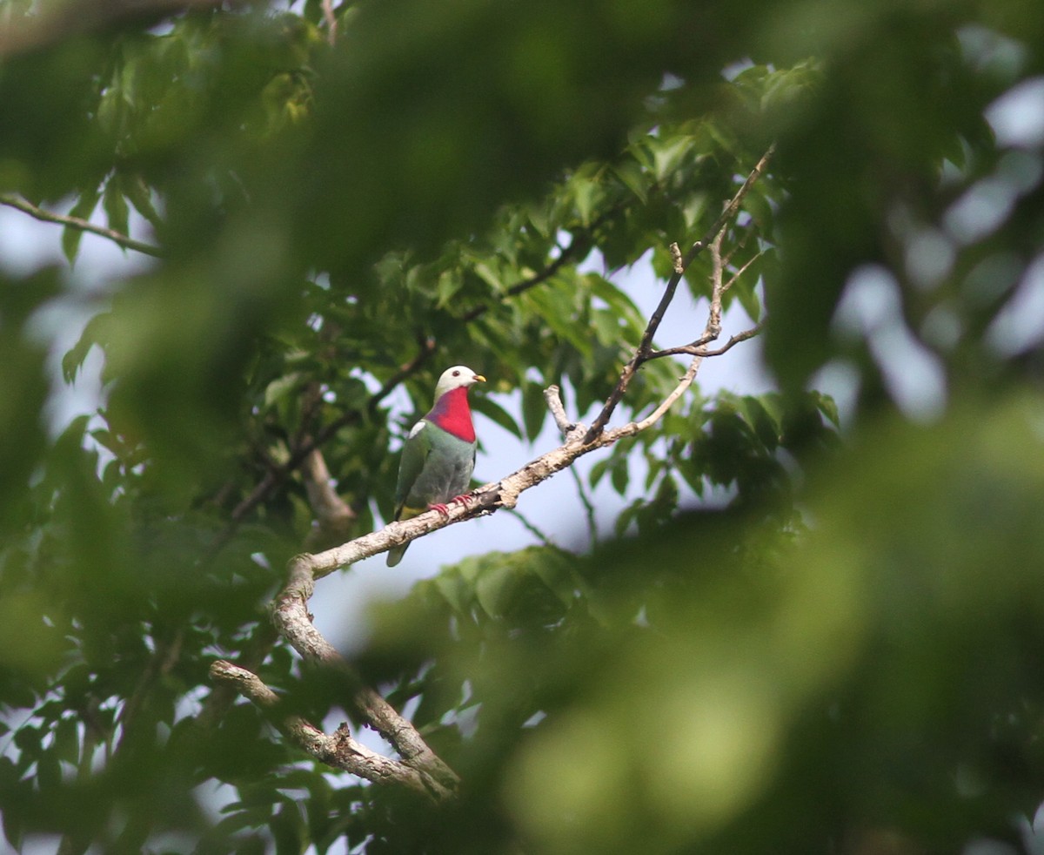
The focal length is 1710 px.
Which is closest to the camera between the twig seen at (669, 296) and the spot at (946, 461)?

spot at (946, 461)

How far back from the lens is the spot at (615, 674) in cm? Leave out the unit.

92.8

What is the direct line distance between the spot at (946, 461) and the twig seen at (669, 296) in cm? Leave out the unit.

101.0

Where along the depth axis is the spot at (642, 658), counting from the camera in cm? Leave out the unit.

92.8

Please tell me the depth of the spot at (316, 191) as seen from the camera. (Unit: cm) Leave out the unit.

98.9

